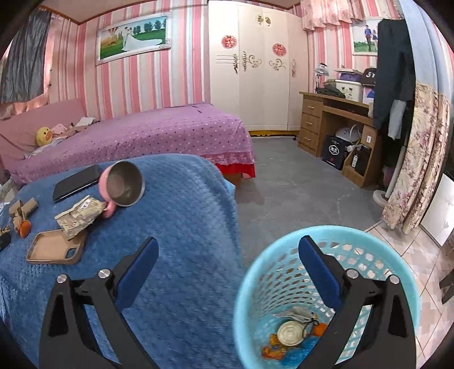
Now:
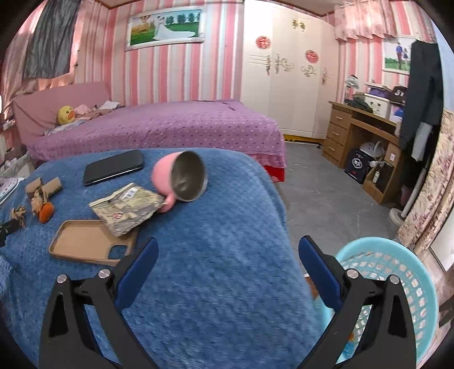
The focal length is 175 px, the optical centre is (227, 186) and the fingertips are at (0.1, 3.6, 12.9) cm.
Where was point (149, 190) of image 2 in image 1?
[98, 200]
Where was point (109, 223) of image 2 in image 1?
[66, 230]
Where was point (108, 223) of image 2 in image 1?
[65, 230]
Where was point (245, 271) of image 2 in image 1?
[161, 265]
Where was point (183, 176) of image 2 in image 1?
[125, 184]
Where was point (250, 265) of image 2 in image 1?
[167, 260]
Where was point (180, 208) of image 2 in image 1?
[119, 213]
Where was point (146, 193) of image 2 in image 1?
[95, 202]
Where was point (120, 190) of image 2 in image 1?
[79, 202]
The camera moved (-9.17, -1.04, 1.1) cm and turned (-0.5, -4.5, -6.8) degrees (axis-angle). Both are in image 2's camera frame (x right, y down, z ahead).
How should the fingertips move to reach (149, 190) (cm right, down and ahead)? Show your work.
Match in image 1: (98, 200)
Lens distortion: too large to triangulate
Depth ≈ 26.4 cm
Right of the camera ≈ -12.6 cm
Down from the camera ≈ 0.7 cm
From the fingertips = (right, down, depth) − fingertips = (-12.6, 0.7, 26.4) − (0.1, 3.6, 12.9) = (-12.7, -2.9, 13.5) cm
Between the fingers? no
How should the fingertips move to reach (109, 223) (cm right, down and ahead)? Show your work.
Match in image 1: (66, 230)
Lens distortion: too large to triangulate
Depth ≈ 19.2 cm
Right of the camera ≈ -15.8 cm
Down from the camera ≈ 4.9 cm
From the fingertips = (right, down, depth) − fingertips = (-15.8, 4.9, 19.2) − (0.1, 3.6, 12.9) = (-15.9, 1.3, 6.3) cm
Between the fingers? no
